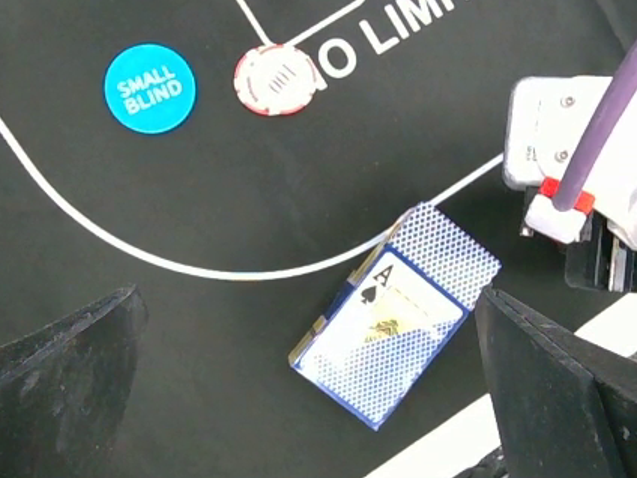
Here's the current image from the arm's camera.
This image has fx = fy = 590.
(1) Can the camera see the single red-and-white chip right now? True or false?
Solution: True.
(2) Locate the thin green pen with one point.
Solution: Not found.
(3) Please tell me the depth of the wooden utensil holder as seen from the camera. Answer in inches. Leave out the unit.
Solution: Not found.
